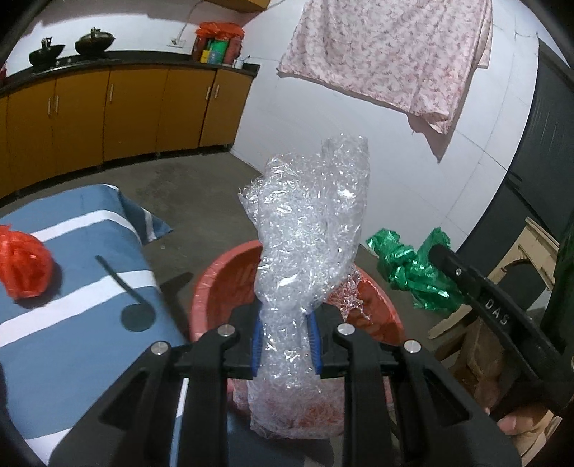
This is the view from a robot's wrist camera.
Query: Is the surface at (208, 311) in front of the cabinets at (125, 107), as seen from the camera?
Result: Yes
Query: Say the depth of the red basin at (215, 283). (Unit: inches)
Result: 9.3 inches
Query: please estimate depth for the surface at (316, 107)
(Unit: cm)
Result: 130.0 centimeters
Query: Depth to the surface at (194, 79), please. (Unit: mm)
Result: 1185 millimeters
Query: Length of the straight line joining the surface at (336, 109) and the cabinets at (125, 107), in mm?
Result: 1372 millimeters
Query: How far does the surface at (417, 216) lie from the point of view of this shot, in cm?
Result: 111.7 centimeters
